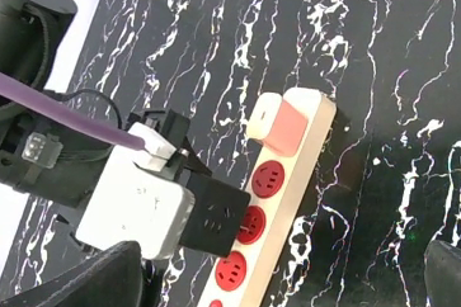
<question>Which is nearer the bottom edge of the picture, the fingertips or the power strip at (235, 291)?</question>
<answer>The power strip at (235, 291)</answer>
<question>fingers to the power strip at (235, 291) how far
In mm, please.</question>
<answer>About 301 mm</answer>
